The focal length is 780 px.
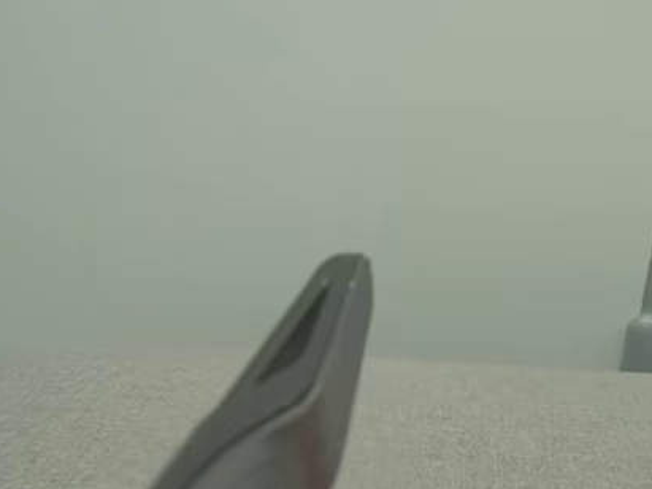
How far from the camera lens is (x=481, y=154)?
27.59 inches

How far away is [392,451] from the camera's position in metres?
0.387

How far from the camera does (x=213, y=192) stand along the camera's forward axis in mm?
760

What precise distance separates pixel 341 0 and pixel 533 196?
0.243 meters

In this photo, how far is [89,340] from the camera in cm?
84.9

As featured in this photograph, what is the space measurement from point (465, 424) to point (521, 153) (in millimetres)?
355

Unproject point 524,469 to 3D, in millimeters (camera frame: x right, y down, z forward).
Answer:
(95, 109, 367)

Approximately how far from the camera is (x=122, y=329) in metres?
0.838

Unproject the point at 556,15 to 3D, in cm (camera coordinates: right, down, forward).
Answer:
(19.3, -19.6, 63.6)

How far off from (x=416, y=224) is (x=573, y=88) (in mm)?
195

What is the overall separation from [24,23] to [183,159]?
0.550ft

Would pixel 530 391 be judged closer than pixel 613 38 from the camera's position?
Yes

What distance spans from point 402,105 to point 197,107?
18.0 centimetres

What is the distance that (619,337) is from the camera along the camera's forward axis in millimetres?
759

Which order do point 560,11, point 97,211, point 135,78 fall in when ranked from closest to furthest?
point 560,11 → point 135,78 → point 97,211

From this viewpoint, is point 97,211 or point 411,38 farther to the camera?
point 97,211

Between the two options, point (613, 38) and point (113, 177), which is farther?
point (113, 177)

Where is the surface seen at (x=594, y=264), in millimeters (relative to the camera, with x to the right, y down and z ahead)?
(260, 19, 729)

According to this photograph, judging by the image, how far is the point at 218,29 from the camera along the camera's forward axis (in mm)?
692

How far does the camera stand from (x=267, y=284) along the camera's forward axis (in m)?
0.793

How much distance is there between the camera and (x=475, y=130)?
691 mm

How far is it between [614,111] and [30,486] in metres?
0.528

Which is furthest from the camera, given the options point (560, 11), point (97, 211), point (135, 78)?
point (97, 211)
